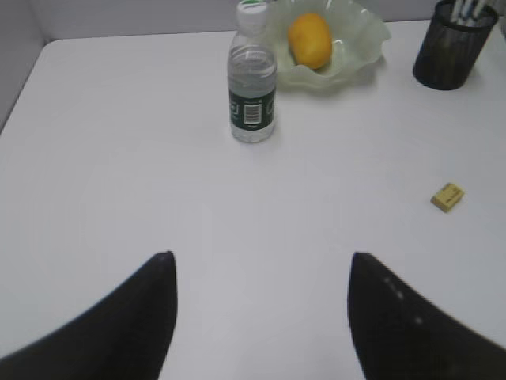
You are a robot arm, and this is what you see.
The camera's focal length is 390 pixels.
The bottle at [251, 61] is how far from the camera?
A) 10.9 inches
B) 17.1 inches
B
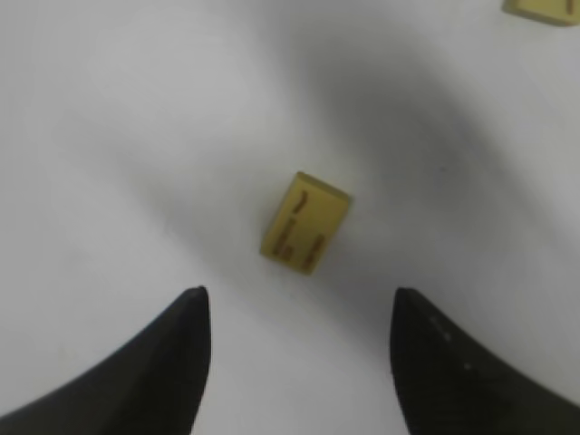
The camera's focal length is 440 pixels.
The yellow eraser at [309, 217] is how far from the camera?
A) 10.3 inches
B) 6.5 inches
B
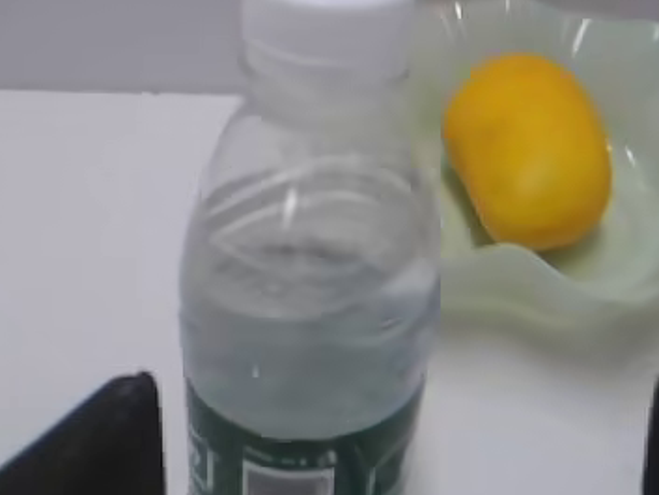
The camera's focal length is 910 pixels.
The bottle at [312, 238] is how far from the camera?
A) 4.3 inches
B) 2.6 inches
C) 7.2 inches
C
